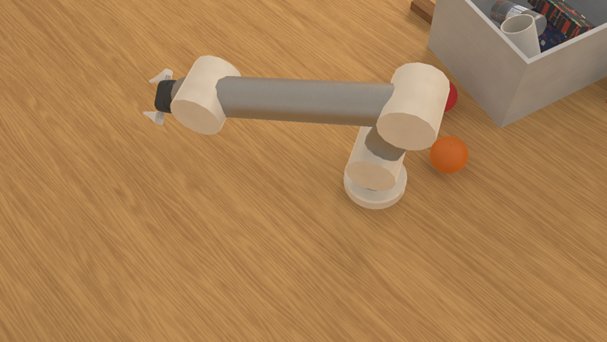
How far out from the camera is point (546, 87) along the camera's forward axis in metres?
1.24

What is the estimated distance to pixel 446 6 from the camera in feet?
4.20

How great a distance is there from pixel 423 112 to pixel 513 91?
38.0cm

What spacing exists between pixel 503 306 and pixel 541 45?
67.1cm

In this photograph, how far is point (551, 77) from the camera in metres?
1.21

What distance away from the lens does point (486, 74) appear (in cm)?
125.2

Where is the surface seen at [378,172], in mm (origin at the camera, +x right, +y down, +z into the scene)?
(146, 2, 1084)

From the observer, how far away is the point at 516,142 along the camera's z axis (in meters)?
1.27

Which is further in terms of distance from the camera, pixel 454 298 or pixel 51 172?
pixel 51 172

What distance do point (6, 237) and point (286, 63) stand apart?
766 millimetres

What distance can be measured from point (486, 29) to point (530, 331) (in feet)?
2.03

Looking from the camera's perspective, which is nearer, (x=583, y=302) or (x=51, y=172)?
(x=583, y=302)

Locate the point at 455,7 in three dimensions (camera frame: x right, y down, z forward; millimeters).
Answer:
(341, -365, 1250)

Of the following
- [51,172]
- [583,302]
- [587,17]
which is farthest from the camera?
[587,17]

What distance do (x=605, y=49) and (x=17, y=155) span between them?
1.37m

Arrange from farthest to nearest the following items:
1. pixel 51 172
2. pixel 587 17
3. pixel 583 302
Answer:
1. pixel 587 17
2. pixel 51 172
3. pixel 583 302

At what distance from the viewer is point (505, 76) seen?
1.19m

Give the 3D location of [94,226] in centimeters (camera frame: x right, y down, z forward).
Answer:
(-45.6, 12.2, 121.5)

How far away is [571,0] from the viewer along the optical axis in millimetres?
1452

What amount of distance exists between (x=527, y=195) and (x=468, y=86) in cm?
30.4

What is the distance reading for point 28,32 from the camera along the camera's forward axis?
153.7 centimetres

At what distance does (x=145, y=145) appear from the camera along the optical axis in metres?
1.32

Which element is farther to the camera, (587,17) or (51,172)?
(587,17)
